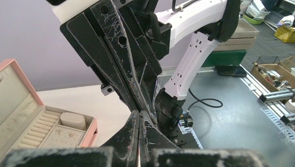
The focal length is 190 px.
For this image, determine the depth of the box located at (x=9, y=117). Looks like 46.7 cm.
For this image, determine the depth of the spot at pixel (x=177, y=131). Looks like 64.1 cm.
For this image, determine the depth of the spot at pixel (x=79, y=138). Looks like 50.1 cm.
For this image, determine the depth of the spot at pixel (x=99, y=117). Looks like 65.7 cm.
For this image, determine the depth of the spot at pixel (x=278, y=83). Looks like 198.7 cm.
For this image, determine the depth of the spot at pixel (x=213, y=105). Looks like 76.7 cm.
